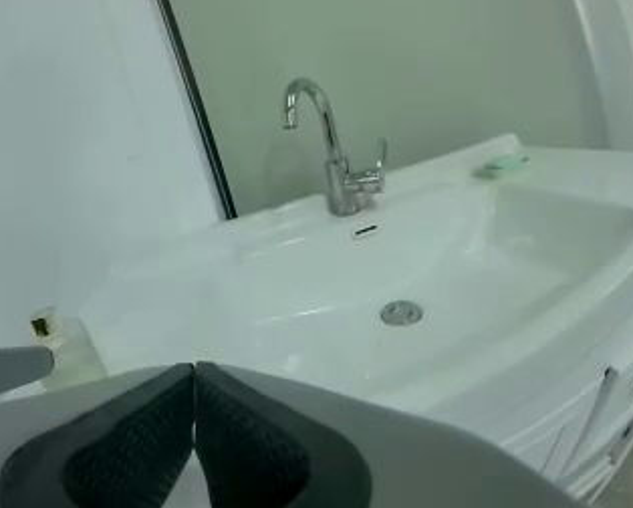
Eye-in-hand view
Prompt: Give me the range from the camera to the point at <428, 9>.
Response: Approx. 756 mm

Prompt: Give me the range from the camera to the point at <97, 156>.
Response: Approx. 501 mm

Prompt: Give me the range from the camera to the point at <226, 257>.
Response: Approx. 574 mm

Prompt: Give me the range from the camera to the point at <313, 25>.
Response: Approx. 677 mm

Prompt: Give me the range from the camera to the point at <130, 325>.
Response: Approx. 385 mm

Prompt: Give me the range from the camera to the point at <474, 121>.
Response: Approx. 888 mm

